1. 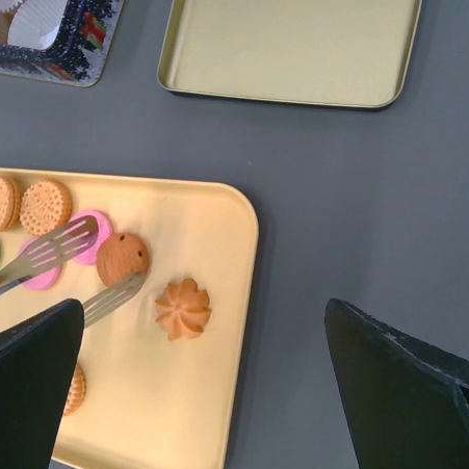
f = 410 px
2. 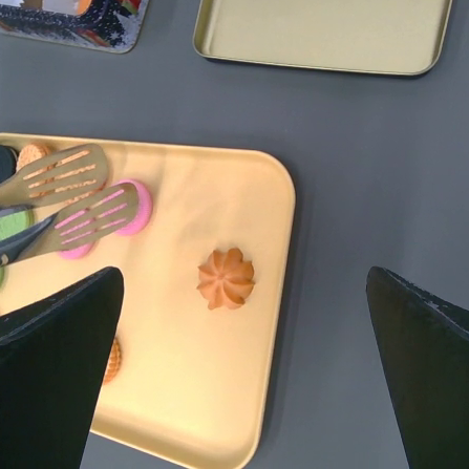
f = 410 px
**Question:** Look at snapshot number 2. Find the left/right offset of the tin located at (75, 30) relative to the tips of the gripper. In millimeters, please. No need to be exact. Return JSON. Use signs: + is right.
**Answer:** {"right_mm": -136}

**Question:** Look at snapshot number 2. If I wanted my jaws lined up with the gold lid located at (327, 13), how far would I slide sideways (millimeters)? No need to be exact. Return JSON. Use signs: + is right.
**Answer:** {"right_mm": 57}

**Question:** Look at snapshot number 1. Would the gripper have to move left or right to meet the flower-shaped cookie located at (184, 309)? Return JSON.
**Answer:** {"result": "left"}

